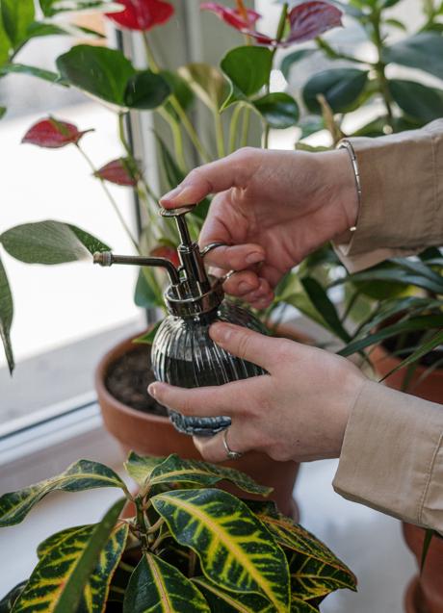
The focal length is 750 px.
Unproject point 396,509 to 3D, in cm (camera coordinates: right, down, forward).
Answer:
(13, 15, 57)

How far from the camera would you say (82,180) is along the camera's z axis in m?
1.12

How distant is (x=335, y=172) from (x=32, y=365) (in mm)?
601

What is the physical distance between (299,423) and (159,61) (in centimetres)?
61

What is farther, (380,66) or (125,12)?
(380,66)

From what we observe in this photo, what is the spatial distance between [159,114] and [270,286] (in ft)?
1.14

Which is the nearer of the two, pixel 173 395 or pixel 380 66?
pixel 173 395

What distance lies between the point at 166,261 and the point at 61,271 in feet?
1.99

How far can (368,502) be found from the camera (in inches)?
22.9

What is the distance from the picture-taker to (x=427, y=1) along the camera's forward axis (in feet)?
3.82

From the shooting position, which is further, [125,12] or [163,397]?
[125,12]

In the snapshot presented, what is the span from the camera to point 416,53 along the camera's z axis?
919 millimetres

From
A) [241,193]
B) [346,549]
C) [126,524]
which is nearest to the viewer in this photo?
[126,524]

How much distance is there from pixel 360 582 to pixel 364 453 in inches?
13.2

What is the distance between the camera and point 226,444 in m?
0.65

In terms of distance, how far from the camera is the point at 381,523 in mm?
931

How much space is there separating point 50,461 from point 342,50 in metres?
0.78

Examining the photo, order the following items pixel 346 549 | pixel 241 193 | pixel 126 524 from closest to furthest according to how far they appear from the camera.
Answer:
1. pixel 126 524
2. pixel 241 193
3. pixel 346 549

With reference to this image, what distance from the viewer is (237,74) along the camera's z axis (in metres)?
0.72

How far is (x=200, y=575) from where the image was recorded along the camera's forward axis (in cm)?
59

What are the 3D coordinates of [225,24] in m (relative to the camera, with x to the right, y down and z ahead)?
(0.01, -0.38, 1.02)

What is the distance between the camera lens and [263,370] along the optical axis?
665 millimetres

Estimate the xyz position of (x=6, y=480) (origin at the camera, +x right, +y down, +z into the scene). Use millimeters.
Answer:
(-277, 224, 968)
